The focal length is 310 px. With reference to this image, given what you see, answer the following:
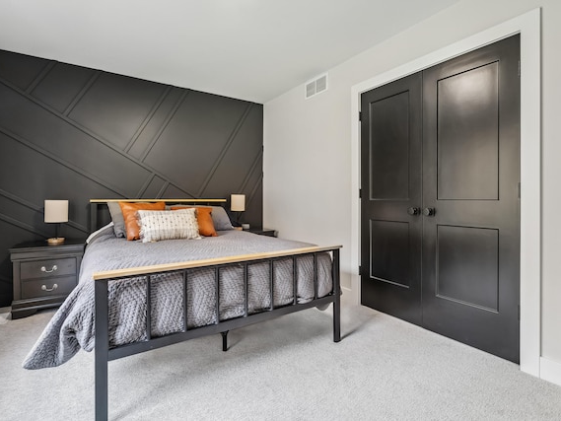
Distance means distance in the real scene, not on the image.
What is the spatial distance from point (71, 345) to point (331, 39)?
116 inches

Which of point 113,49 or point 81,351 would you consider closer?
point 81,351

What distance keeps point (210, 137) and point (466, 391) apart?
12.1ft

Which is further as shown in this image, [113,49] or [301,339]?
[113,49]

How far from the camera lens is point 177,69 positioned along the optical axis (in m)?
3.38

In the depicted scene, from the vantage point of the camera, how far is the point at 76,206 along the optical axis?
130 inches

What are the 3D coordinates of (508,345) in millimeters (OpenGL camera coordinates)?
(1483, -881, -2076)

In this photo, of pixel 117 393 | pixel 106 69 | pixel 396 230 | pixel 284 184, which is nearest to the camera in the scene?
pixel 117 393

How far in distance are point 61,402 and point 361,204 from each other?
8.76 ft

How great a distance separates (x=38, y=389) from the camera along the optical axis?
5.51ft

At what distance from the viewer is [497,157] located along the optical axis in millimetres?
2110

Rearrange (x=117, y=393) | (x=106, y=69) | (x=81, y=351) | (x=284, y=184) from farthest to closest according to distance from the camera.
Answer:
(x=284, y=184)
(x=106, y=69)
(x=81, y=351)
(x=117, y=393)

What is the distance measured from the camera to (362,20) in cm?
252

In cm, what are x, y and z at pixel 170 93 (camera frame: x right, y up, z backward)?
(-136, 145, -383)

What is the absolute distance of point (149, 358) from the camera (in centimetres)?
203

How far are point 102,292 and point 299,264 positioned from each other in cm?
121

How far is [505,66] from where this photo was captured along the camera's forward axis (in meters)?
2.07

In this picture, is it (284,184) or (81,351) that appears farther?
(284,184)

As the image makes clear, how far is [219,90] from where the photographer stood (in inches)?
159

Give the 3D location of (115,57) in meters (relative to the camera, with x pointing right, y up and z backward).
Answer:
(-1.65, 1.53, -3.10)

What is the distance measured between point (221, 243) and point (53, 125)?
2.30 metres

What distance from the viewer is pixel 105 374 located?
1442 mm

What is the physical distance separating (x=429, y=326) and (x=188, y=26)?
123 inches
